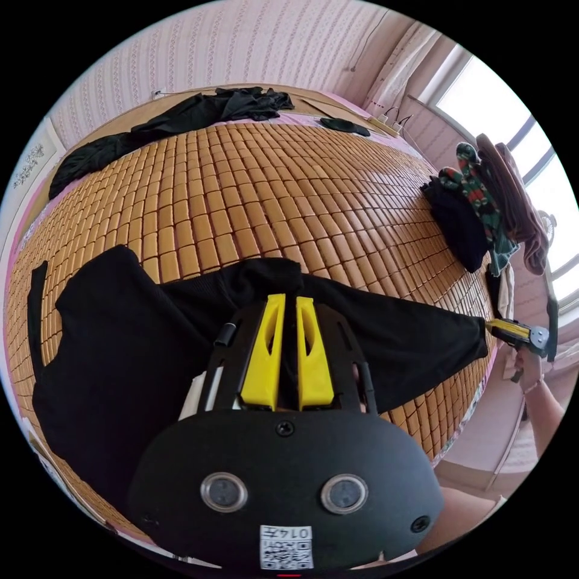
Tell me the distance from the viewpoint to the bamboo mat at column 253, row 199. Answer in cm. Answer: Around 24.5 cm.
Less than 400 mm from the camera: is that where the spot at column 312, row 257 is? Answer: Yes.
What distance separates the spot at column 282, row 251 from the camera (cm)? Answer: 22.9 cm, roughly.
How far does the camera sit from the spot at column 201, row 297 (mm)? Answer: Maybe 180 mm.
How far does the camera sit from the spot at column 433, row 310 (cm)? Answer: It's 26.1 cm away.
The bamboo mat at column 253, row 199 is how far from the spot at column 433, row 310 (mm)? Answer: I'd say 385 mm.
